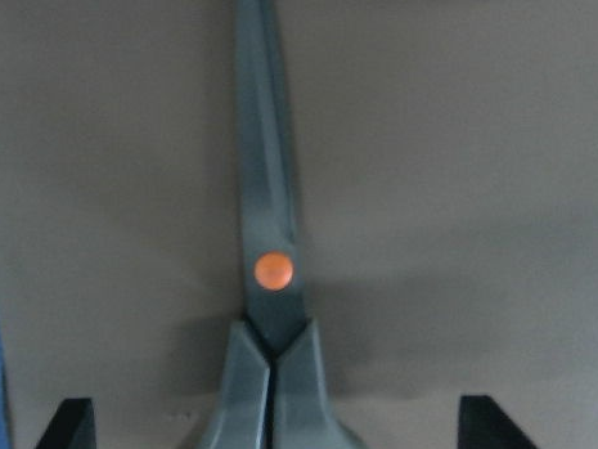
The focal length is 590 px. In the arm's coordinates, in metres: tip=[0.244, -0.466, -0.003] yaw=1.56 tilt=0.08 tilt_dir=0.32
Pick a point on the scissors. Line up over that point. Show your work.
Scissors: pixel (270, 261)
Where the gripper would land: (272, 411)
Error right in the image ≈ 0.000 m
Error up in the image ≈ 0.042 m
Image right, in the arm's axes = (cos(yaw), sin(yaw)) = (cos(1.56), sin(1.56)) = (0.011, 1.000)
Image up, in the arm's axes = (-sin(yaw), cos(yaw)) = (-1.000, 0.011)
Move = error right × image right + error up × image up = 0.000 × (0.011, 1.000) + 0.042 × (-1.000, 0.011) = (-0.042, 0.000) m
Goal = tip + move = (0.244, -0.466) + (-0.042, 0.000) = (0.202, -0.466) m
Length of the move = √((-0.042)² + 0.000²) = 0.042 m
Lined up before the move (within 0.02 m)? 0.042 ≥ 0.02, so no
